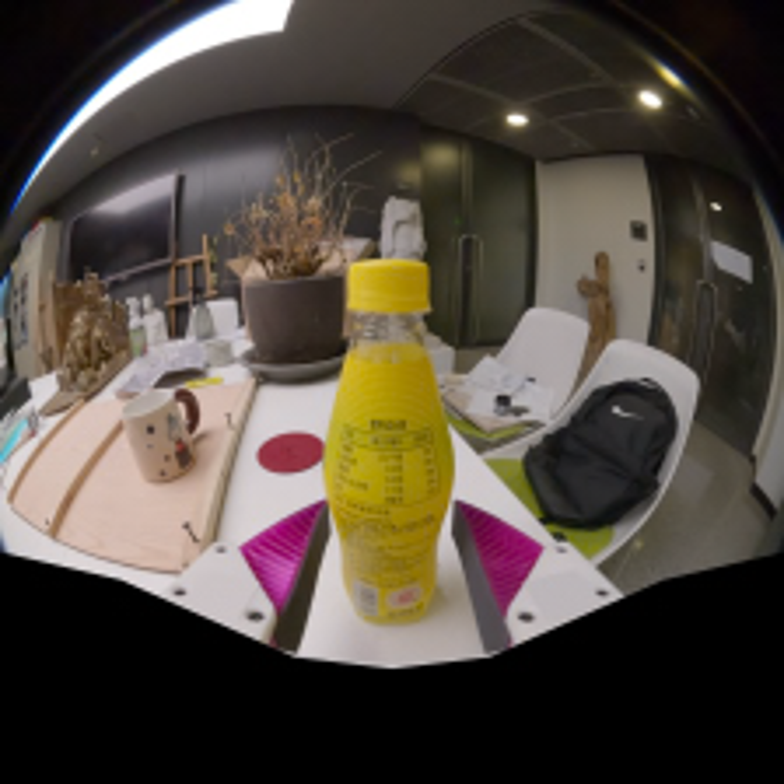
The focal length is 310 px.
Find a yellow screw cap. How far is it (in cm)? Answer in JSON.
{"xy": [386, 285], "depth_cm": 10.1}
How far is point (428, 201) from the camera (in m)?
2.771
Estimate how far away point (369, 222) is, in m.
2.597
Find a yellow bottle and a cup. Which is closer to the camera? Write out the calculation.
Yellow bottle: at (386, 456), depth ≈ 11.6 cm
Cup: at (159, 435), depth ≈ 27.8 cm
Comparison: 11.6 < 27.8
Closer: yellow bottle
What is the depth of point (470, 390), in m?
1.233
